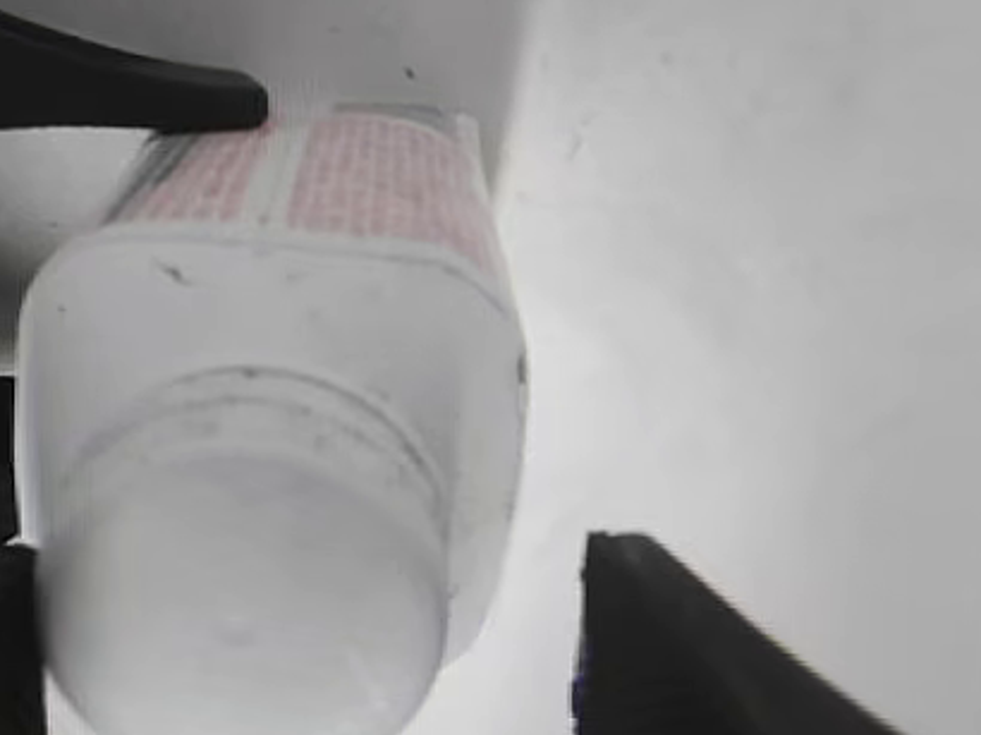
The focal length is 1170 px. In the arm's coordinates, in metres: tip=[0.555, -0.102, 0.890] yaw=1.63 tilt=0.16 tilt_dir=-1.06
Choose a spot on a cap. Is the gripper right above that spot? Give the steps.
Cap: at (238, 616)
Where the gripper would land: (315, 626)
Gap right in the picture ≈ -0.005 m
Gap up in the picture ≈ 0.011 m
Picture right, in the arm's axes = (cos(yaw), sin(yaw)) = (cos(1.63), sin(1.63)) = (-0.059, 0.998)
Picture up, in the arm's axes = (-sin(yaw), cos(yaw)) = (-0.998, -0.059)
Move = gap right * picture right + gap up * picture up = -0.005 * (-0.059, 0.998) + 0.011 * (-0.998, -0.059) = (-0.011, -0.006) m
Goal = tip + move = (0.555, -0.102) + (-0.011, -0.006) = (0.544, -0.108) m
Distance to move = sqrt((-0.011)^2 + (-0.006)^2) = 0.013 m
Lined up (within 0.02 m)? 0.013 < 0.02, so yes
